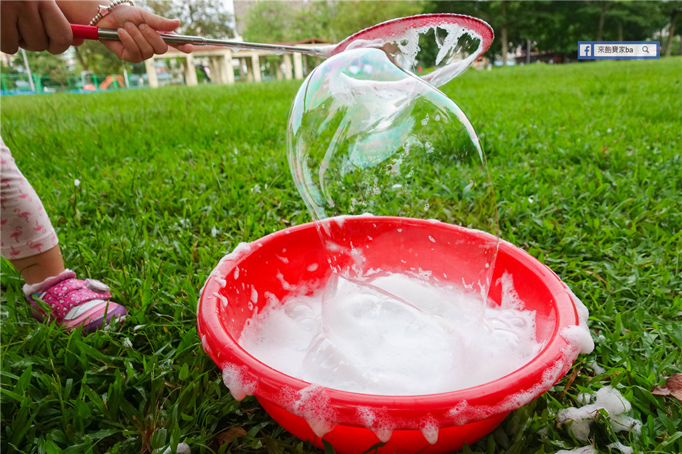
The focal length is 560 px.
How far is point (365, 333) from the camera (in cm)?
63.0
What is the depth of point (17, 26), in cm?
60.8
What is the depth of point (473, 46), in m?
0.663
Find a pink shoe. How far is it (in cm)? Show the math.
Pixel: (75, 302)
Edges: (23, 288), (126, 313)
Size in pixels = sqrt((126 - 23)^2 + (313 - 288)^2) = 106 px
Actual size: about 13.5 cm
Distance from the camera = focal length * actual size / size in pixels = 560 * 13.5 / 106 = 71.3 cm
